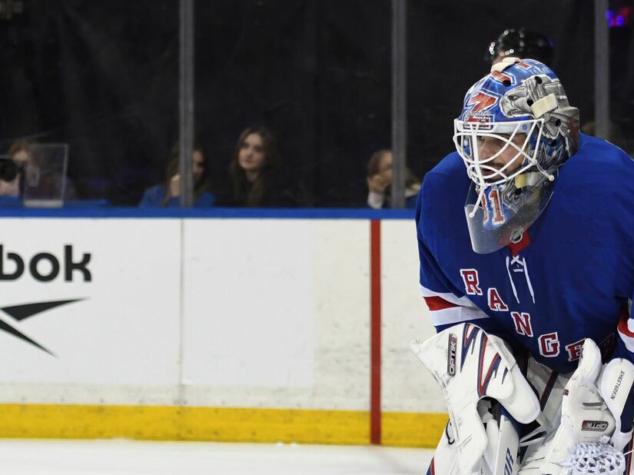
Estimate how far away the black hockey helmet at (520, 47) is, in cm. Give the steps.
Edge pixels: (488, 46), (553, 48)
Real size ≈ 19.7 cm
Size in pixels = √((553 − 488)² + (48 − 46)²) = 65 px
Focal length ≈ 3830 px
Distance = focal length × real size ÷ size in pixels = 3830 × 19.7 ÷ 65 = 1160.8 cm
